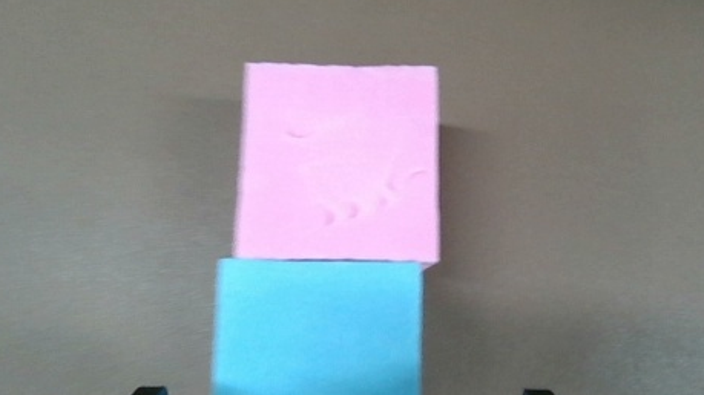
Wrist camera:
Query: Based on the image, is the pink block at pixel (338, 184) less than 1.1 inches across? Format: JSON
Result: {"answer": false}
Query: Hey, in this wrist-cam shot, is the light blue block at pixel (318, 340) down or up from the pink block at pixel (338, 184)? Format: JSON
Result: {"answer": "down"}
